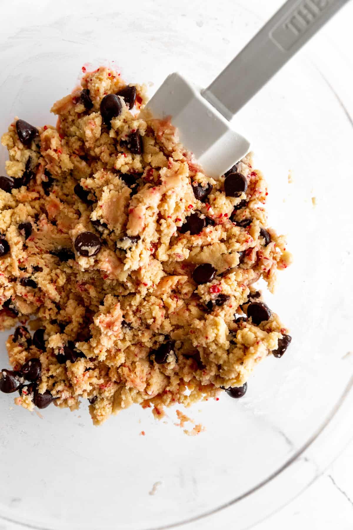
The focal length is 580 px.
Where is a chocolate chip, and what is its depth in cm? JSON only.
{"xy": [110, 108], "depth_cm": 22.8}
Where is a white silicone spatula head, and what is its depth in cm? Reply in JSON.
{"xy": [199, 125], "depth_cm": 22.2}
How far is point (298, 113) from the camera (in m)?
0.277
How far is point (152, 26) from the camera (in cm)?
27.2
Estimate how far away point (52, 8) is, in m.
0.265
